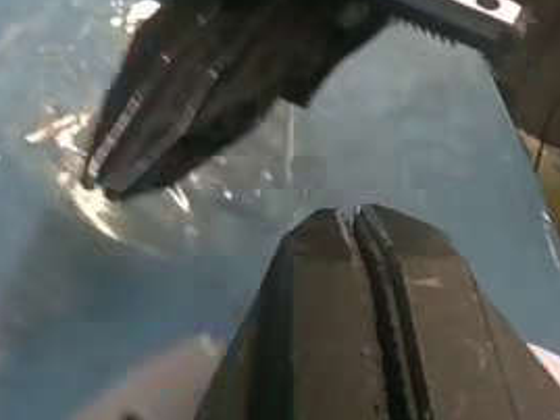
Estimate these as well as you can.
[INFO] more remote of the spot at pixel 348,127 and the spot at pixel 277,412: spot at pixel 348,127
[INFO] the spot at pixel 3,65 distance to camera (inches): 10
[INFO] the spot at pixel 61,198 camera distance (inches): 9
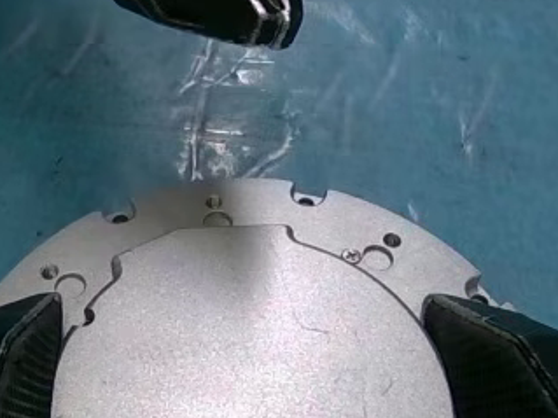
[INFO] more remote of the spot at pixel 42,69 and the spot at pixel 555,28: spot at pixel 555,28
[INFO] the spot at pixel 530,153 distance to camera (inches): 8
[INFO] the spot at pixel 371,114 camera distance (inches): 8
